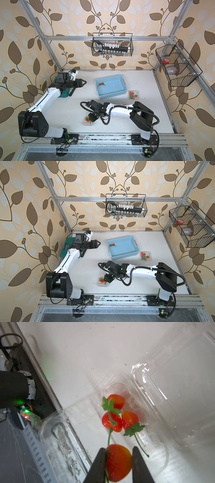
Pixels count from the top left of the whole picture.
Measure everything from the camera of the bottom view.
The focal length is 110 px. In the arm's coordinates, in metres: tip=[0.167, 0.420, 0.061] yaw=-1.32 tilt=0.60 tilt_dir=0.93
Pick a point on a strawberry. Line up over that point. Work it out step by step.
Strawberry: at (118, 463)
Where the gripper would land: (115, 455)
Gap right in the image ≈ 0.008 m
Gap up in the image ≈ 0.001 m
Image right, in the arm's axes = (cos(yaw), sin(yaw)) = (cos(-1.32), sin(-1.32)) = (0.248, -0.969)
Image up, in the arm's axes = (-sin(yaw), cos(yaw)) = (0.969, 0.248)
Move = gap right × image right + gap up × image up = 0.008 × (0.248, -0.969) + 0.001 × (0.969, 0.248) = (0.003, -0.008) m
Target = tip + move = (0.167, 0.420) + (0.003, -0.008) = (0.170, 0.412) m
Length of the move = √(0.003² + (-0.008)²) = 0.009 m
Lined up before the move (within 0.02 m)? 0.009 < 0.02, so yes
